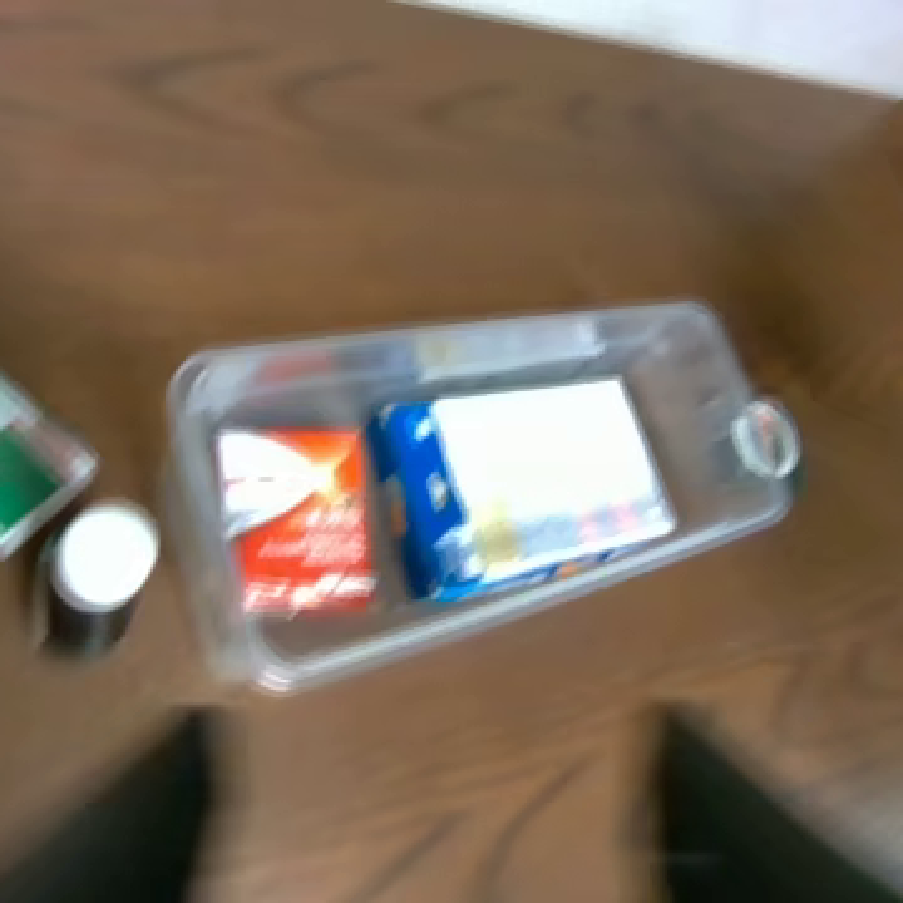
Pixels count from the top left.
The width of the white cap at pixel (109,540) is 0.038 m.
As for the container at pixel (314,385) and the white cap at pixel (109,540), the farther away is the container.
